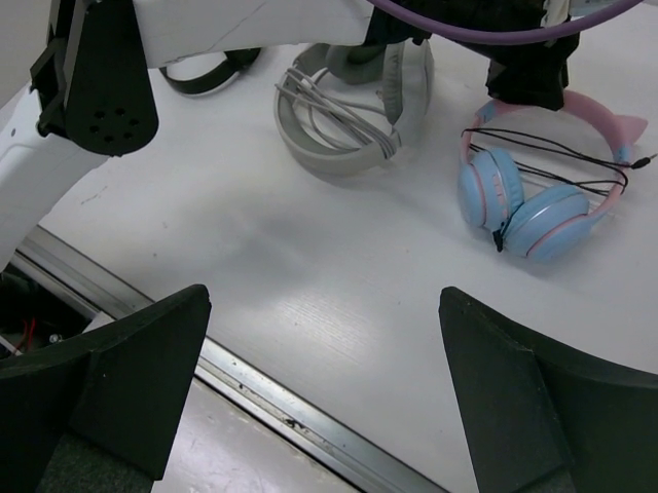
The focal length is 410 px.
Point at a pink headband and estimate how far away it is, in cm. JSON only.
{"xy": [620, 130], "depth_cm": 45.3}
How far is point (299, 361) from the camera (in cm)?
43.1
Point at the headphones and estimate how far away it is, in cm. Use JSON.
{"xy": [403, 66], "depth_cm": 45.5}
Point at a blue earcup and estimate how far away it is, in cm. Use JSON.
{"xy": [549, 223], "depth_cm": 38.1}
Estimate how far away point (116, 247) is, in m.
0.512
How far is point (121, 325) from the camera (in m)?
0.101
